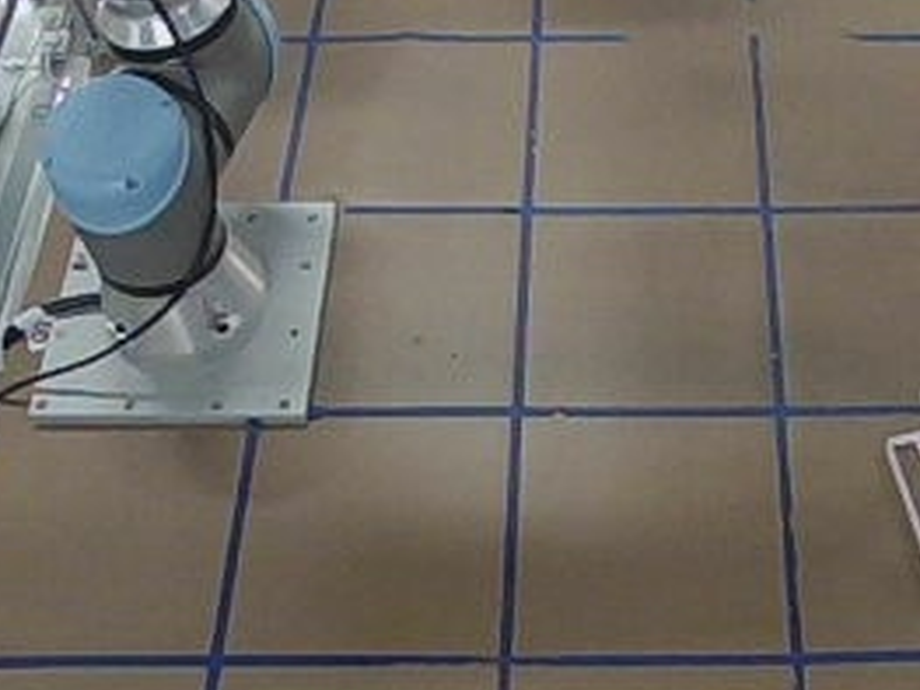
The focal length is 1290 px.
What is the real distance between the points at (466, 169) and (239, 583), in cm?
49.6
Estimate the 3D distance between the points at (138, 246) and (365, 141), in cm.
34.5
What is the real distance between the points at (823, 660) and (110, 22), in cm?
79.0
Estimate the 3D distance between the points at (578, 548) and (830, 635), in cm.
22.7
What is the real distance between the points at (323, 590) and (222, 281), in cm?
29.3
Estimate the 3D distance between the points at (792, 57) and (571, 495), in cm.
58.5
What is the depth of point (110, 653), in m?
1.065
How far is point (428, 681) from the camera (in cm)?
105.5
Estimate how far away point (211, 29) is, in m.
1.069
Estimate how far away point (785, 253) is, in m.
1.268
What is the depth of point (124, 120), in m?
1.034
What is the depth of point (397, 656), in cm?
106.4
